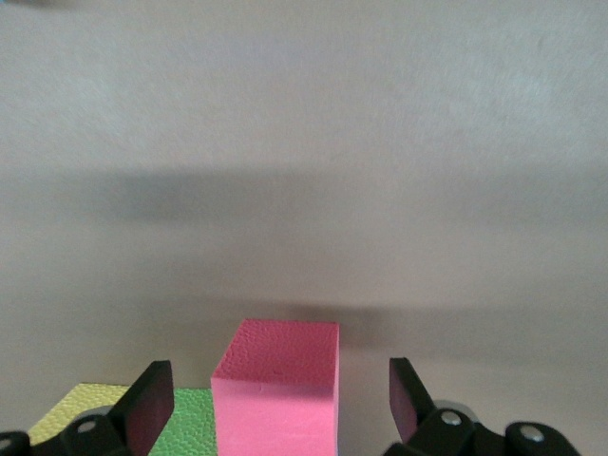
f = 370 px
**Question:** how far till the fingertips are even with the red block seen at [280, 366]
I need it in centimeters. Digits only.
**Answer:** 1.5

